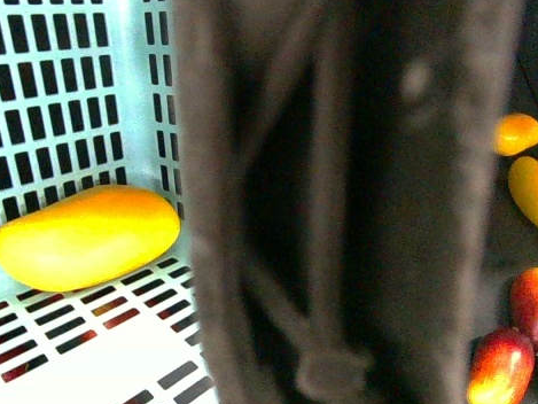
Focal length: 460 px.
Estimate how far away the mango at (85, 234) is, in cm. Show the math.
Real size ~ 5.7 cm
Endpoints: (70, 197), (105, 281)
Apparent size = sqrt((105 - 70)**2 + (281 - 197)**2) = 91 px
Distance = focal length * real size / apparent size = 460 * 5.7 / 91 = 28.8 cm
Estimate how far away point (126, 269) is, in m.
0.287
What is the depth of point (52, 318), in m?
0.260
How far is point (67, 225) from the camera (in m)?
0.273
